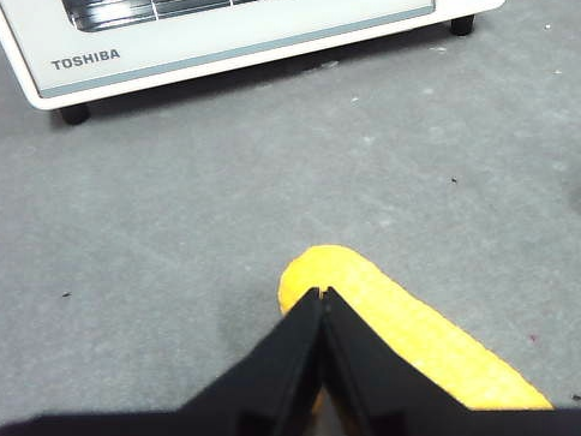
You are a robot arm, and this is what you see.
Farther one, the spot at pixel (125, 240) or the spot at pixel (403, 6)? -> the spot at pixel (403, 6)
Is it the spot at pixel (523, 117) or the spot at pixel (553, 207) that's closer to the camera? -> the spot at pixel (553, 207)
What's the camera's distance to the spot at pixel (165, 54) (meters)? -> 0.375 meters
